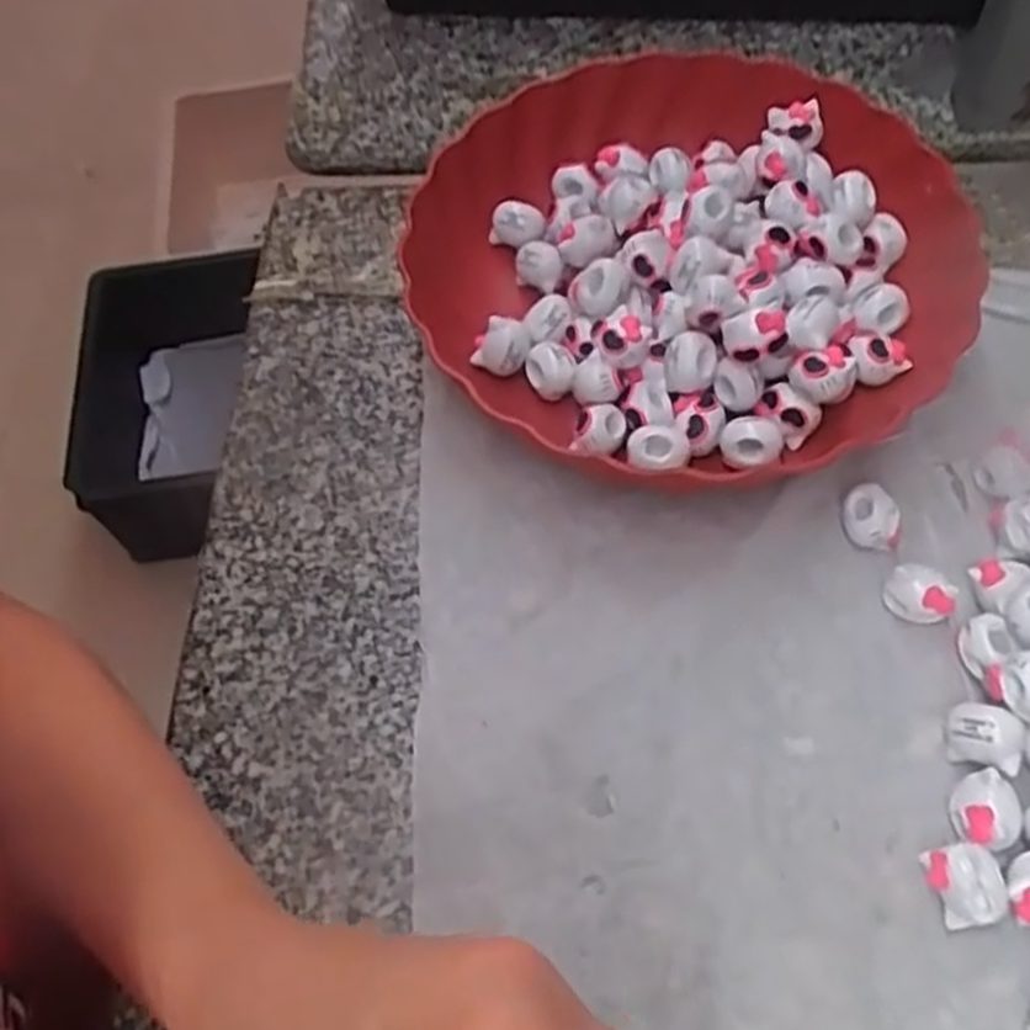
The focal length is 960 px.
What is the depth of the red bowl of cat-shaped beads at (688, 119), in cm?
44.5
